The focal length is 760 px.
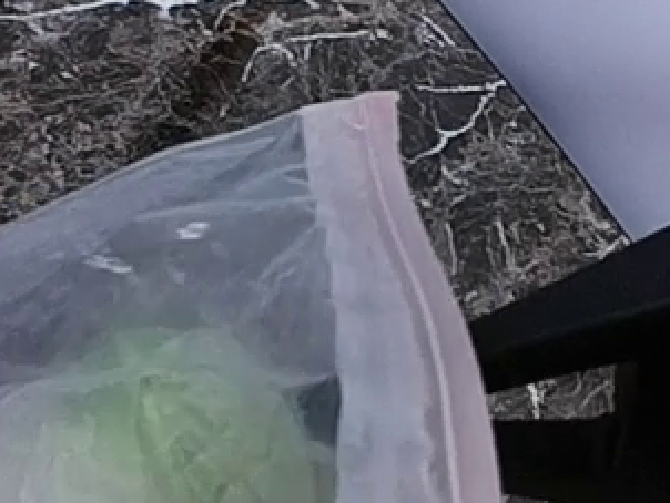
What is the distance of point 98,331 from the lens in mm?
336

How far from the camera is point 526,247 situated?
55.7 centimetres

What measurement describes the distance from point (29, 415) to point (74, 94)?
19.5 cm

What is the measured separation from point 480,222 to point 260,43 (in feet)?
0.666

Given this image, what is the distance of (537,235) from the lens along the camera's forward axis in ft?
1.869

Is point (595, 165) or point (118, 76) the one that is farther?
point (595, 165)

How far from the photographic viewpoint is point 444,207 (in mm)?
531

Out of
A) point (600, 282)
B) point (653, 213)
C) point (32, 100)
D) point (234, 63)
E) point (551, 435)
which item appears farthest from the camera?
point (653, 213)

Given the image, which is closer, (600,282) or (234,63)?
(600,282)

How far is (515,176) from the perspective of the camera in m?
0.594

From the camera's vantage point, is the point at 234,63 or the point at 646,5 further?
the point at 646,5

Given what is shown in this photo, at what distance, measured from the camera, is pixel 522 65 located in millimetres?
716

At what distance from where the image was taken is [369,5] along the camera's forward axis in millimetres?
617

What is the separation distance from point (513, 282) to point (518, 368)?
1.399 feet

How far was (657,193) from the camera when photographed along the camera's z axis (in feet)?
2.189

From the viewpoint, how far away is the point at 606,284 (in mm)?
116

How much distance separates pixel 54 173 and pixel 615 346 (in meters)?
0.345

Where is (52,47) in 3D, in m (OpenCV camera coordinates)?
(-0.173, -0.125, 0.432)

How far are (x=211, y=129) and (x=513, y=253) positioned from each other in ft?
0.771

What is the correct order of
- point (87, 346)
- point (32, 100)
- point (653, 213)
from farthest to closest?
point (653, 213) > point (32, 100) > point (87, 346)

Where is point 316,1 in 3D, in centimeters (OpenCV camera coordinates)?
(-1.8, -19.8, 58.2)

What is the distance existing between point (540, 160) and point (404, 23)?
0.165 m

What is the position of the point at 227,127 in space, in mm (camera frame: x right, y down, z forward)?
(-67, -77, 468)
